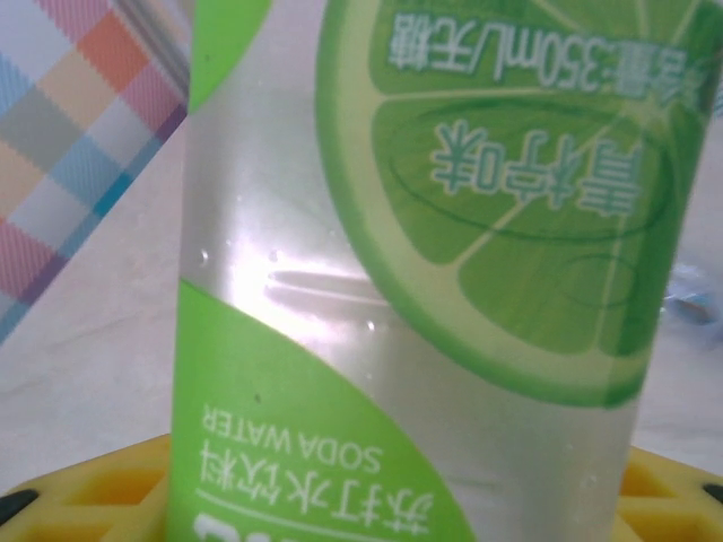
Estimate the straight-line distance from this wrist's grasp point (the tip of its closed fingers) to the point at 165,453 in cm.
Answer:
3.9

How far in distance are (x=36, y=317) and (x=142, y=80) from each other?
0.42m

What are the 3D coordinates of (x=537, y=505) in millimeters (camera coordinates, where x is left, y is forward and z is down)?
(-21, 52, 28)

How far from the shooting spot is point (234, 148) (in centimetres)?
5.6

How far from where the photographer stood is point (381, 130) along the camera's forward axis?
2.09 inches

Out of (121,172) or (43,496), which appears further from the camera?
(121,172)

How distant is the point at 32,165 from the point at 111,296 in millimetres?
246

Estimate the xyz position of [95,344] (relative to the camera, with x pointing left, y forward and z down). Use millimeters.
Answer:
(323, 545, 90)

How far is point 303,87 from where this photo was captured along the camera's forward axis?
0.05 meters

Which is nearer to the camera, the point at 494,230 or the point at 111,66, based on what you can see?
the point at 494,230

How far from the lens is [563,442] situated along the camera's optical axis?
0.173 feet

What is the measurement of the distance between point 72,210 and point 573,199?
81.4 cm

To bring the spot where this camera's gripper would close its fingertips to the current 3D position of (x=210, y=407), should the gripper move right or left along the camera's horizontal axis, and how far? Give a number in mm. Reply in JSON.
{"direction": "left", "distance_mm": 20}

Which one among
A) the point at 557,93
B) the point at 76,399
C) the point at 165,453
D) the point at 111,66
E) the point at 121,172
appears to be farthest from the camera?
the point at 121,172

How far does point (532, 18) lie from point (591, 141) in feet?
0.05

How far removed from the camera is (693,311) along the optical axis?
355 millimetres

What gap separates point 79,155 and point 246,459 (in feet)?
2.60

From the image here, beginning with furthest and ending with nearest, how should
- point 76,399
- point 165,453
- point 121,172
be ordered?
point 121,172, point 76,399, point 165,453

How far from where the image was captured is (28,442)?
49.9 centimetres

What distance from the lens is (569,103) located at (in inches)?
2.01

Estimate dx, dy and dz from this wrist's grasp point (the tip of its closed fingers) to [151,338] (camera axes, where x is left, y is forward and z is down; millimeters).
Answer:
(243, 431, 43)

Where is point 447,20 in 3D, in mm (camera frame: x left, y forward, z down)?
(-11, 51, -29)

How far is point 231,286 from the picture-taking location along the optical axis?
0.06 m

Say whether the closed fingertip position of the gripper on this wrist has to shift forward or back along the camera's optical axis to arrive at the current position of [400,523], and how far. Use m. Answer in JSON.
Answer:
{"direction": "back", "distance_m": 0.040}

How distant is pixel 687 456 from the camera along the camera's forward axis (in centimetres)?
30.9

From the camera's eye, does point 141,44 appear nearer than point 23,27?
No
